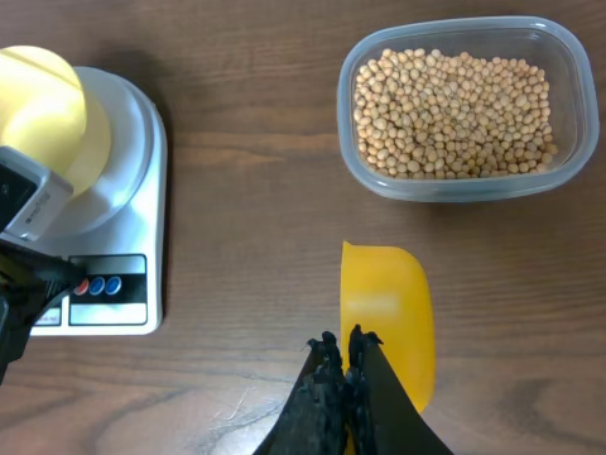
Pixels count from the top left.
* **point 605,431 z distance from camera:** 267 mm.
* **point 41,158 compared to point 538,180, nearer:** Point 538,180.
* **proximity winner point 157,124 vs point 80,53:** Point 157,124.
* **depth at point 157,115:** 351 mm.
